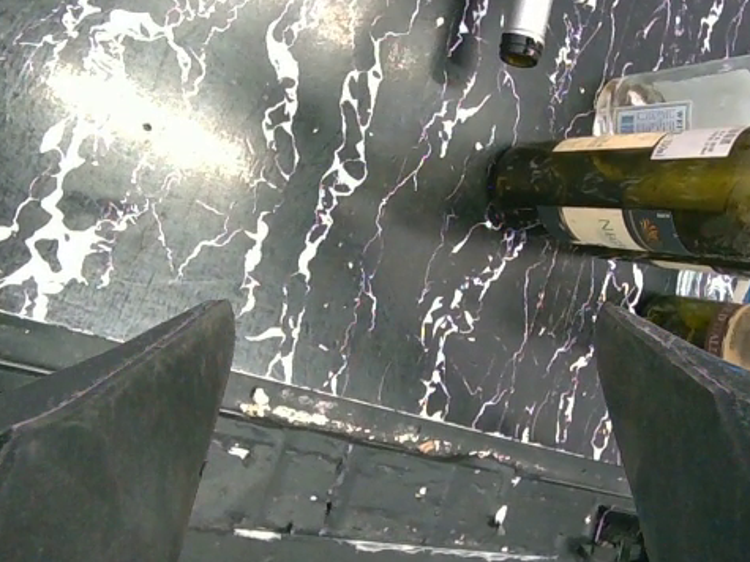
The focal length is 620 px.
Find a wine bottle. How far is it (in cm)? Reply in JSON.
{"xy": [742, 193], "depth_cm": 31.5}
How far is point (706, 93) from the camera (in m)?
0.444
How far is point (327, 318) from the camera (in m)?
0.387
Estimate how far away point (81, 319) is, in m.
0.302
